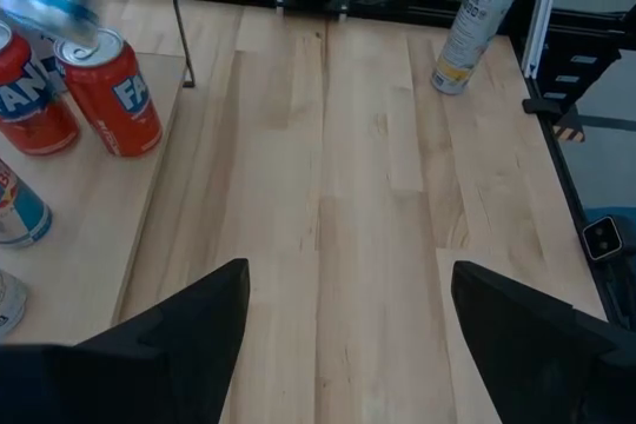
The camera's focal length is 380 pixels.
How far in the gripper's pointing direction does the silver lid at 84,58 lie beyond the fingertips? 25.6cm
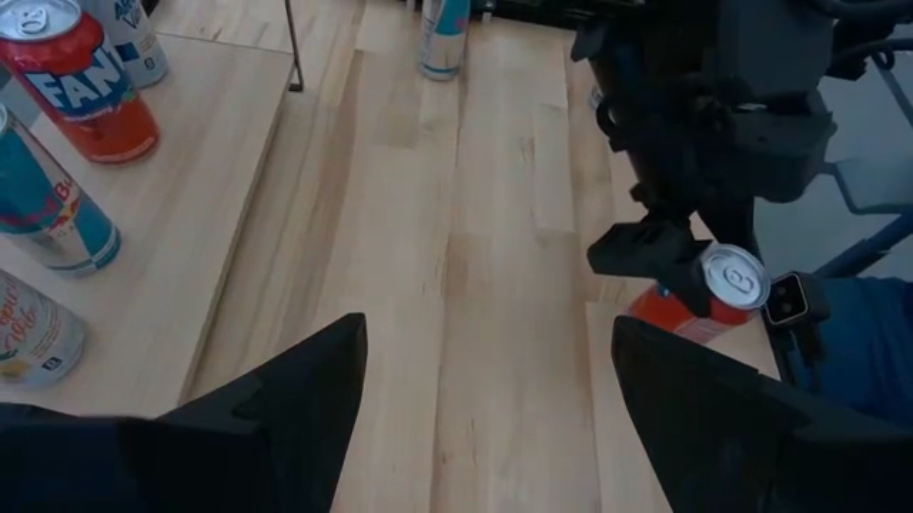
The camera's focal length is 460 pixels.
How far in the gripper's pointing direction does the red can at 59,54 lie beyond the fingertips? 24.0cm
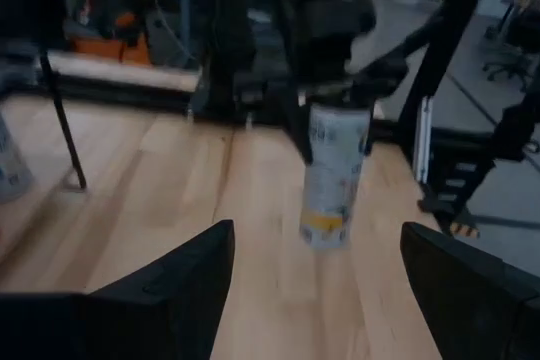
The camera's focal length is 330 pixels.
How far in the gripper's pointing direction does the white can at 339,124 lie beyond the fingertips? 19.5cm
